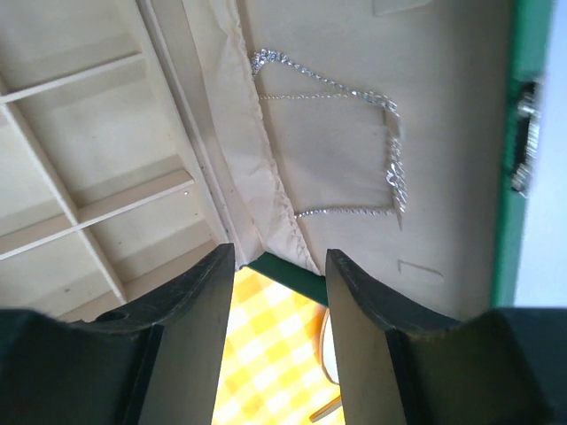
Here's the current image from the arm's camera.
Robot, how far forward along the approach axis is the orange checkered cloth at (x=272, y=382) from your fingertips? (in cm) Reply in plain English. Only counting the approach direction, the orange checkered cloth at (x=272, y=382) is forward of the fingertip plane by 2.4 cm.
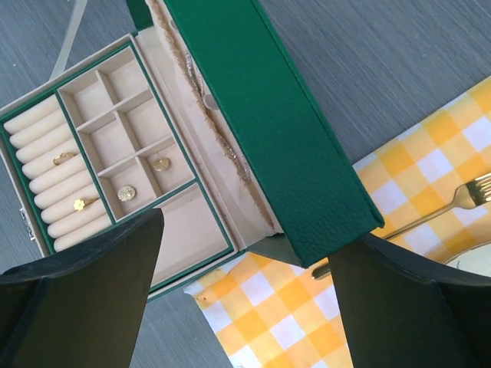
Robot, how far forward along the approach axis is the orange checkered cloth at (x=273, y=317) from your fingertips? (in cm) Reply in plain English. Only counting the approach direction, the orange checkered cloth at (x=273, y=317) is forward of the fingertip plane by 0.5 cm.
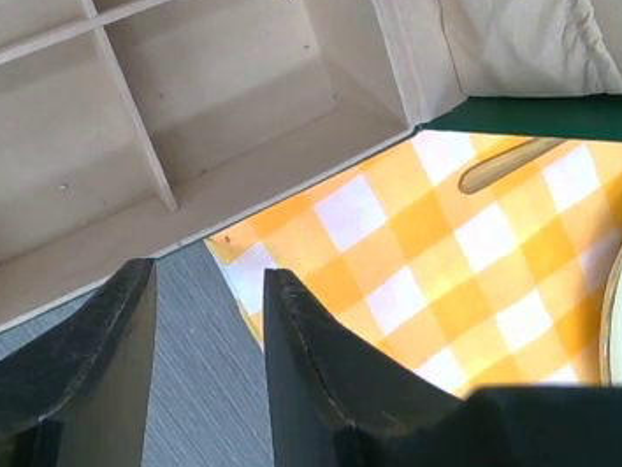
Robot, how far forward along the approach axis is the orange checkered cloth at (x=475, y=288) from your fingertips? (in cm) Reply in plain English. Only counting the approach direction, the orange checkered cloth at (x=475, y=288) is forward of the fingertip plane by 9.4 cm.
